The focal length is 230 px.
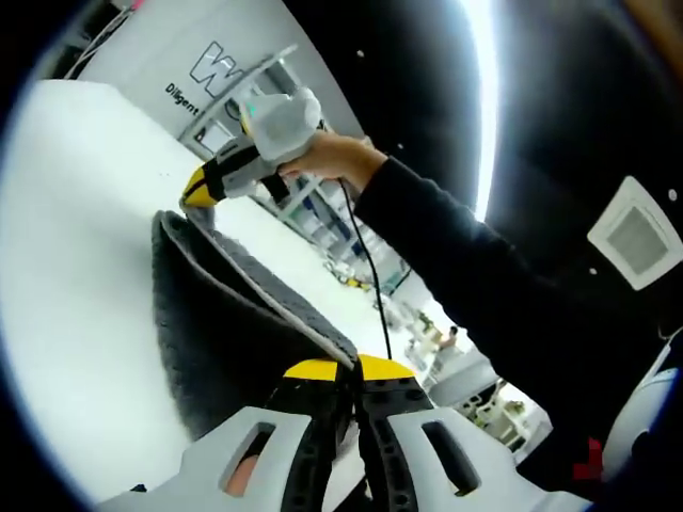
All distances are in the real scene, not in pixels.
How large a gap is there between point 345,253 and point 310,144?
3.919 metres

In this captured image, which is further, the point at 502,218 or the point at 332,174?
the point at 502,218

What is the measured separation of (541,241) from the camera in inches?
100.20

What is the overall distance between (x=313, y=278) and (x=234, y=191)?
541 millimetres

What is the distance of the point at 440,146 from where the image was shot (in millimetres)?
2847

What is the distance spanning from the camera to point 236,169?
229 mm

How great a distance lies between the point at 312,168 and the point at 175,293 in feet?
0.662

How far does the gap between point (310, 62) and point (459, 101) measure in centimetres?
192.7

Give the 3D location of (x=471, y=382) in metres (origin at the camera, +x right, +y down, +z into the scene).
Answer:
(0.604, 0.611, 0.851)

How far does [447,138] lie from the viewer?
258.0cm

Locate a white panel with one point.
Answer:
[202,53]

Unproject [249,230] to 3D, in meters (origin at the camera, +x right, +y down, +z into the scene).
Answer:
(-0.269, -0.069, 0.589)

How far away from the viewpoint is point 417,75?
1.910 metres

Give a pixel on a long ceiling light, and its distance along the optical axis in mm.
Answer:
(486,96), 1253 mm

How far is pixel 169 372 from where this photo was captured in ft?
0.331

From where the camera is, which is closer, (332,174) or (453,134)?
(332,174)

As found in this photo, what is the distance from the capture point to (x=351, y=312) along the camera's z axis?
76.4 cm

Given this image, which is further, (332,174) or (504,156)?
(504,156)

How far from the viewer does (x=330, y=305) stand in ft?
2.044
